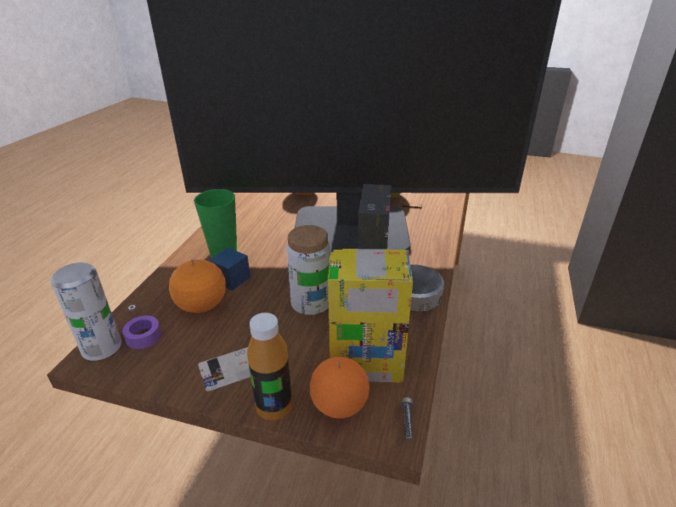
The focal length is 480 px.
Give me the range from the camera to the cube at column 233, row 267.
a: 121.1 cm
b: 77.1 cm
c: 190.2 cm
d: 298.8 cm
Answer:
b
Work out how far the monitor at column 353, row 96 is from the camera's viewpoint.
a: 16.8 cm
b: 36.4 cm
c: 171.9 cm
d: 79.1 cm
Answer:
d
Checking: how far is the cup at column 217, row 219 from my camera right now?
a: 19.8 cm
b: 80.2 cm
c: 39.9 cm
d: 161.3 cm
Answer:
b
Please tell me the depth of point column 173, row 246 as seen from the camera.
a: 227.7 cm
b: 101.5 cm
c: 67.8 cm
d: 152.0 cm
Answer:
a
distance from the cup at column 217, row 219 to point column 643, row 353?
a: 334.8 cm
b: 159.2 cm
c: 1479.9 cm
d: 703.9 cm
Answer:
b
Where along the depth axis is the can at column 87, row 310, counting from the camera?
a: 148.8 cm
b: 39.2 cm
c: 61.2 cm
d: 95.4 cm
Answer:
c
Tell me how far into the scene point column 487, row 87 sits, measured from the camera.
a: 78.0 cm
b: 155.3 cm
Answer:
a
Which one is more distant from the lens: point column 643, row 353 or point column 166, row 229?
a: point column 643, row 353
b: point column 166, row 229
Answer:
b
